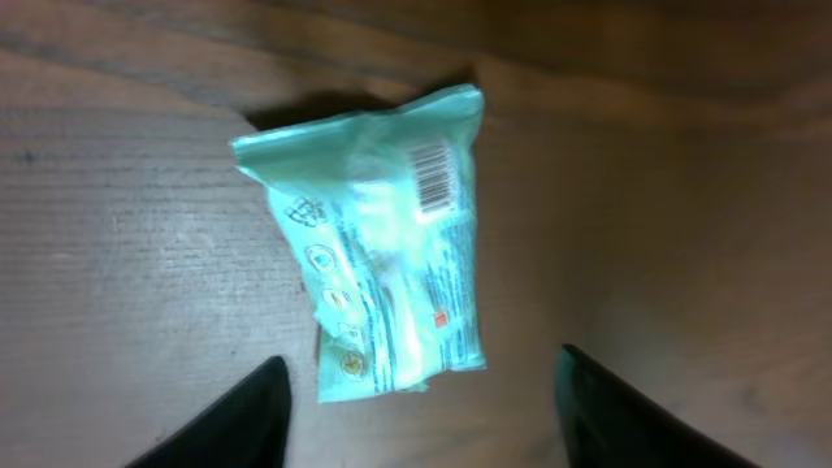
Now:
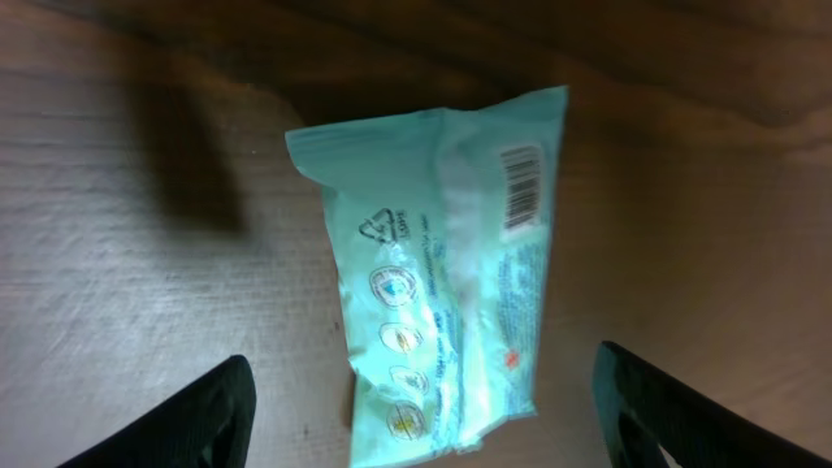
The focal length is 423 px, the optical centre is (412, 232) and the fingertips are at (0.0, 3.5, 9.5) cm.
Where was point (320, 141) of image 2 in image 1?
[256, 146]
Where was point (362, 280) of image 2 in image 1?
[301, 254]
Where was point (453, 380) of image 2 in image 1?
[381, 334]
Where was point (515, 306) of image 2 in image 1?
[441, 276]
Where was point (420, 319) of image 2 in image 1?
[346, 285]
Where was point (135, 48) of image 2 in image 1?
[123, 85]
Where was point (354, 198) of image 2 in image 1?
[281, 191]
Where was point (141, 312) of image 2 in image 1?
[149, 274]
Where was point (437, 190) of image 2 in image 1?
[350, 183]
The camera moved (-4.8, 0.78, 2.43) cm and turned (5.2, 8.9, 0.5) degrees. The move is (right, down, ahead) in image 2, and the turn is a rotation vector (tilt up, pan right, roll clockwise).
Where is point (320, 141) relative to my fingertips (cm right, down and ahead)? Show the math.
Same point in image 1: (256, 146)
Lens distortion: small
Without the rotation = (256, 146) rotated by (-5.2, -8.9, -0.5) degrees = (178, 182)
Parallax in x = 178 - 320 = -142 px
Pixels from centre = 178 - 412 = -234 px
Depth = (focal length × move right - pixels from centre × move ahead) / parallax = (423 × (-4.8) - (-234) × 2.43) / (-142) = (-2030.4 - (-568.62)) / (-142) = -1461.78 / (-142) = 10.3 cm
Right of the camera = (x - centre x) × depth / focal length = (320 - 412) × 10.3 / 423 = -2.2 cm
Down from the camera = (y - centre y) × depth / focal length = (141 - 232) × 10.3 / 423 = -2.2 cm
Offset = (right, down, depth) - fingertips = (-2.2, -2.2, 10.3) - (0.0, 3.5, 9.5) = (-2.2, -5.7, 0.8) cm
Between the fingers? no
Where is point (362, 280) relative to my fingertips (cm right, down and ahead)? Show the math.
Same point in image 1: (301, 254)
Lens distortion: small
Without the rotation = (301, 254) rotated by (-5.2, -8.9, -0.5) degrees = (226, 297)
Parallax in x = 226 - 362 = -136 px
Pixels from centre = 226 - 412 = -186 px
Depth = (focal length × move right - pixels from centre × move ahead) / parallax = (423 × (-4.8) - (-186) × 2.43) / (-136) = (-2030.4 - (-451.98)) / (-136) = -1578.42 / (-136) = 11.6 cm
Right of the camera = (x - centre x) × depth / focal length = (362 - 412) × 11.6 / 423 = -1.4 cm
Down from the camera = (y - centre y) × depth / focal length = (280 - 232) × 11.6 / 423 = 1.3 cm
Offset = (right, down, depth) - fingertips = (-1.4, 1.3, 11.6) - (0.0, 3.5, 9.5) = (-1.4, -2.2, 2.1) cm
Between the fingers? no
